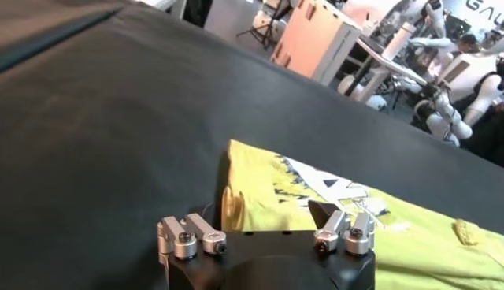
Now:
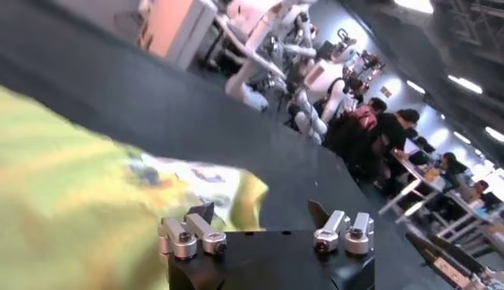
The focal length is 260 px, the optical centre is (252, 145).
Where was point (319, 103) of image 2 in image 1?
[461, 103]
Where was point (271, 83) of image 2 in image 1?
[396, 84]
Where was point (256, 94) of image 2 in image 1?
[375, 95]
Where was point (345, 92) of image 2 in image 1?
[501, 89]
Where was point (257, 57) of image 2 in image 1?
[395, 65]
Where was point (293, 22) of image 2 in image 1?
[420, 12]
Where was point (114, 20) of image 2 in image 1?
[236, 38]
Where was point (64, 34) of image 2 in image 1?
[309, 101]
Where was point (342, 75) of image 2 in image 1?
[495, 68]
